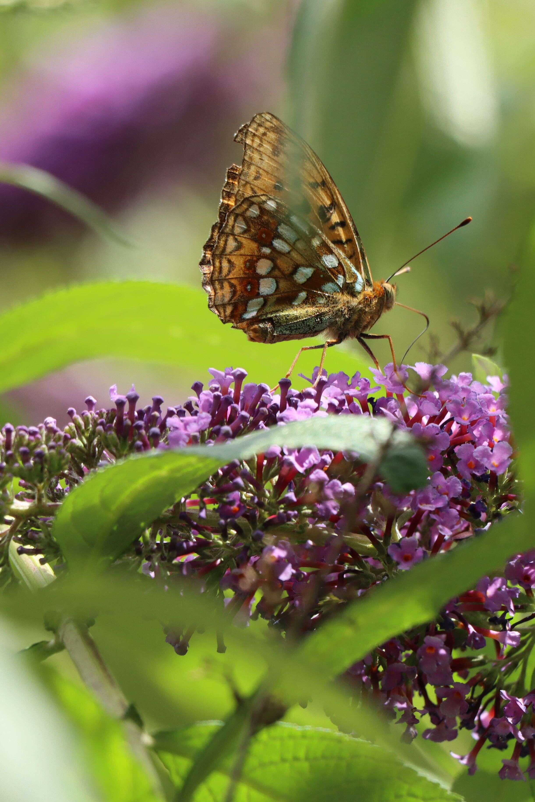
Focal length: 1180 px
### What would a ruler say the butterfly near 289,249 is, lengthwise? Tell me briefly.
In the real world, the longest dimension of the butterfly near 289,249 is about 2 inches.

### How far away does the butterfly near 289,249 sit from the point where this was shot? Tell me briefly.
The distance between the lens and the butterfly near 289,249 is 8 inches.

